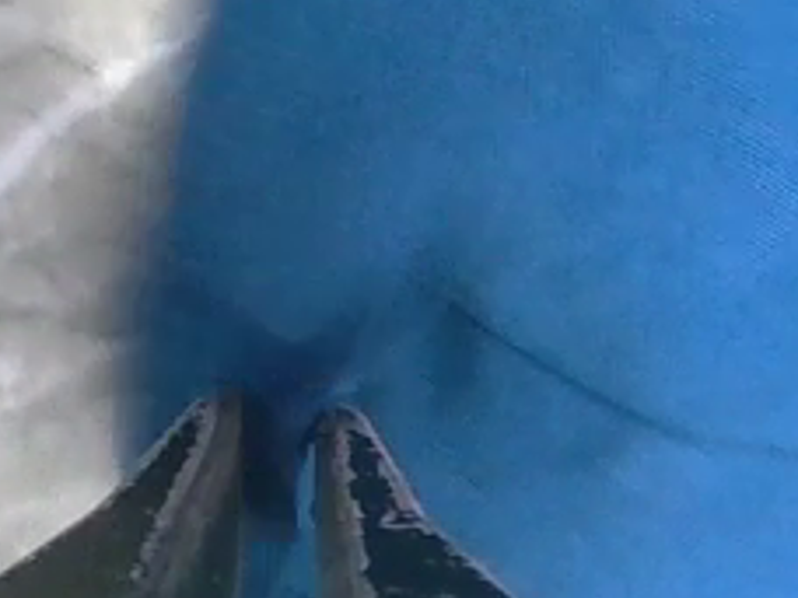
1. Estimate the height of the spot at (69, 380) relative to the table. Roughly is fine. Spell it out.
zero centimetres
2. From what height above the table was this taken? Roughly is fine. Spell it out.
twelve centimetres
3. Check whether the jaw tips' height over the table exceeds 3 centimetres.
no
